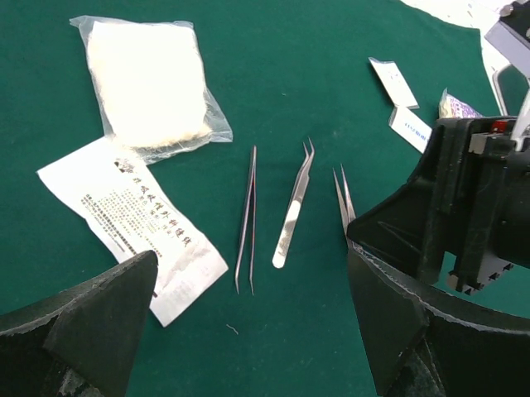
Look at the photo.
How broad is the white packet seen at (161, 112)?
0.086 m

Of the green cloth seen at (291, 78) and the white packet seen at (161, 112), which one is farther from the camera?
the green cloth

What's the camera depth reading for the tweezers seen at (302, 178)?
0.284 m

